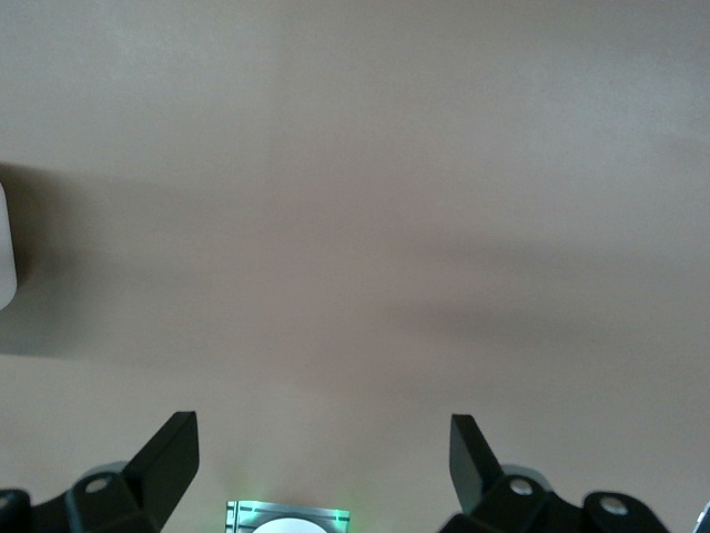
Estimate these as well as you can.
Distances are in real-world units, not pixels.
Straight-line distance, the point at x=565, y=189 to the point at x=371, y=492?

0.532 m

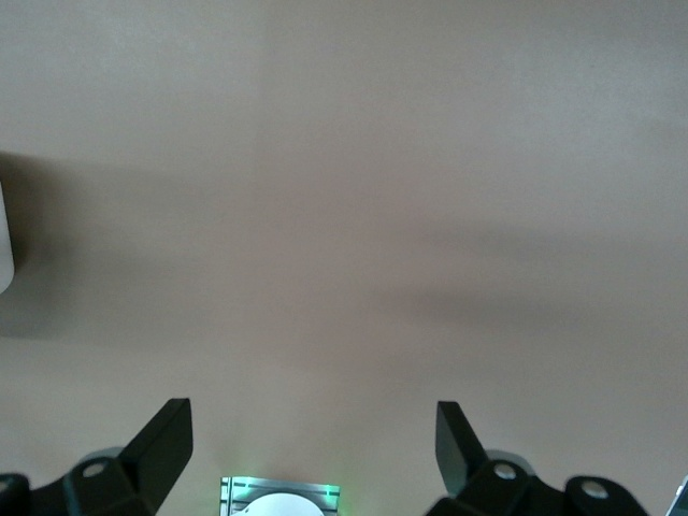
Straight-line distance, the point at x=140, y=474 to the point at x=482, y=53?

0.522 m

